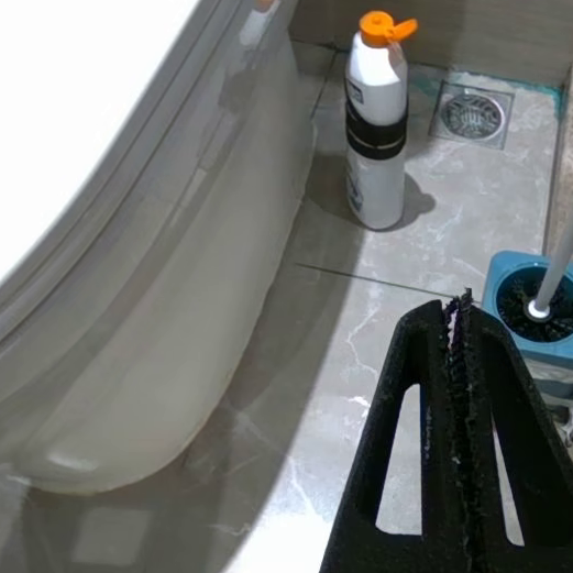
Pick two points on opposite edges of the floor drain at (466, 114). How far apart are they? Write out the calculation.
Real size ~ 7.6 cm
Edges: (442, 108), (502, 123)
Size in pixels = sqrt((502 - 442)**2 + (123 - 108)**2) = 62 px
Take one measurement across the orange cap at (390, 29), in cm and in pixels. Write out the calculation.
Real size ~ 4.9 cm
Edges: (360, 29), (416, 29)
Size in pixels = 416 - 360 = 56 px
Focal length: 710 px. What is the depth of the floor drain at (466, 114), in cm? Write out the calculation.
Depth = focal length * real size / size in pixels = 710 * 7.6 / 62 = 87.0 cm
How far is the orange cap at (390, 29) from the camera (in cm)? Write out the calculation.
Depth = focal length * real size / size in pixels = 710 * 4.9 / 56 = 62.1 cm
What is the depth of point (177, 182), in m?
0.405
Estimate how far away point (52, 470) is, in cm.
60.2
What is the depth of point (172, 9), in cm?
40.0
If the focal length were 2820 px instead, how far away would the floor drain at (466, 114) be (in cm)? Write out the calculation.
Depth = focal length * real size / size in pixels = 2820 * 7.6 / 62 = 345.7 cm
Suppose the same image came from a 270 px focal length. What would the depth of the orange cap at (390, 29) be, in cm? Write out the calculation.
Depth = focal length * real size / size in pixels = 270 * 4.9 / 56 = 23.6 cm
